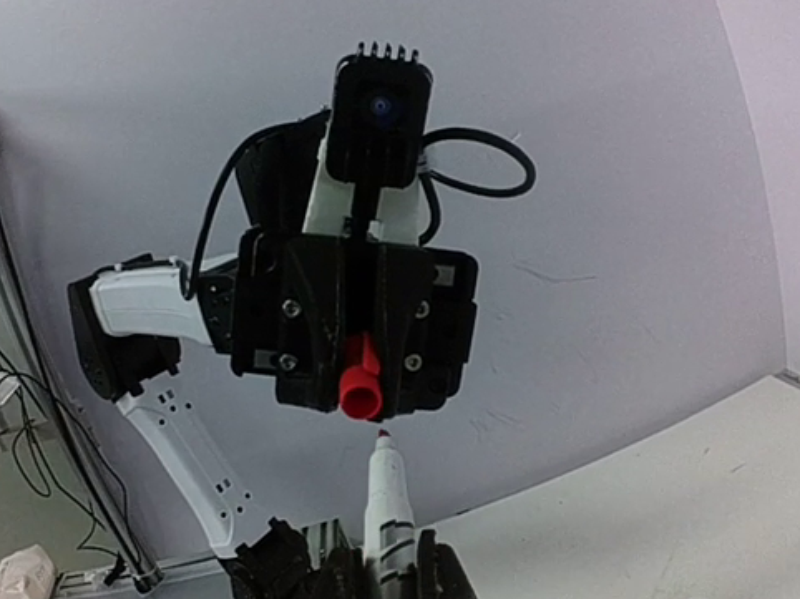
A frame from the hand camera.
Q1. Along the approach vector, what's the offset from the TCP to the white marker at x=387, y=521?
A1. 0.8 cm

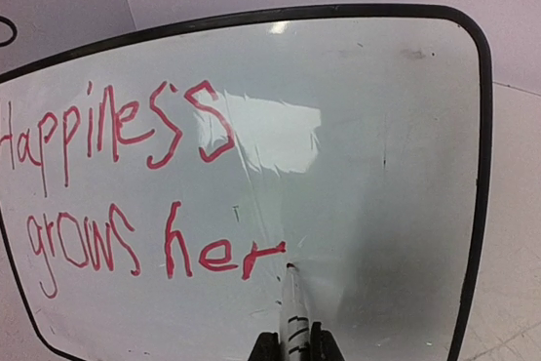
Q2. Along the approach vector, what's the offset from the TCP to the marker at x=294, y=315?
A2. 0.9 cm

